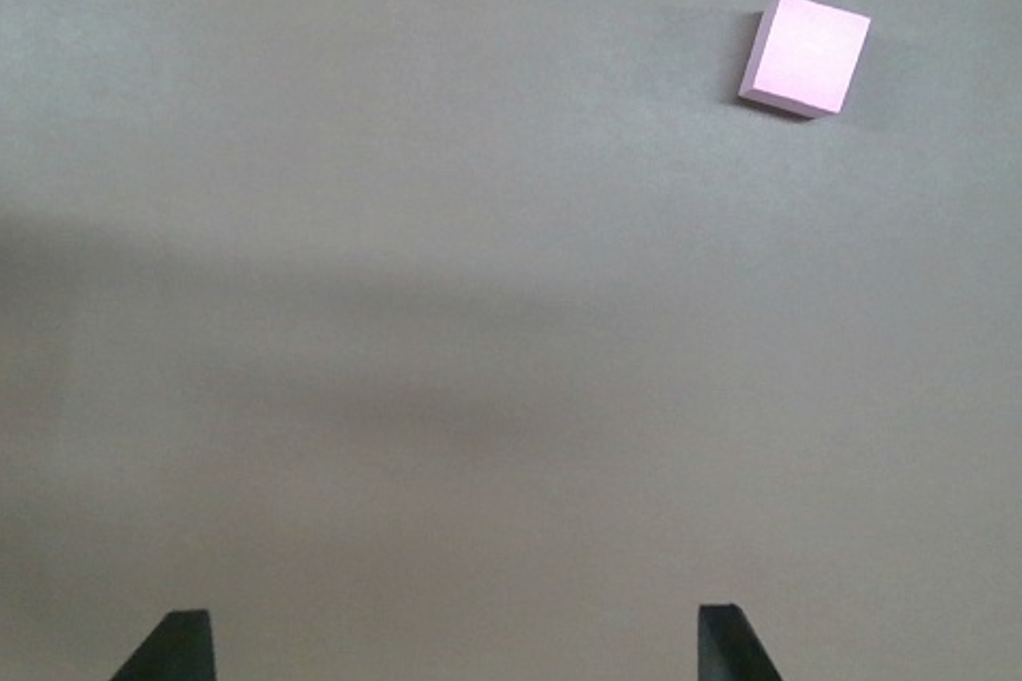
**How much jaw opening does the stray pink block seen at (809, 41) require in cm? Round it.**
6 centimetres.

